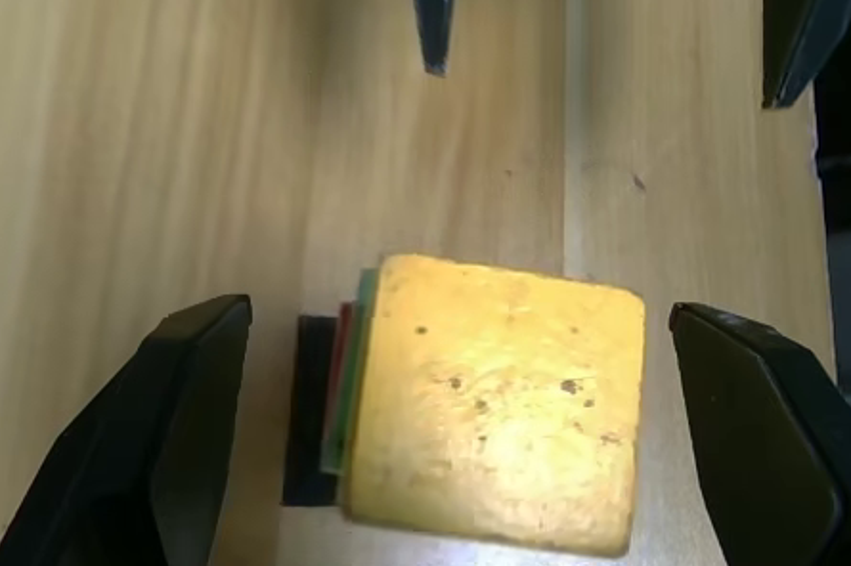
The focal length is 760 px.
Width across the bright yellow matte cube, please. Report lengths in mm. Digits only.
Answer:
39
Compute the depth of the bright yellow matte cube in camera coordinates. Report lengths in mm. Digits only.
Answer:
105
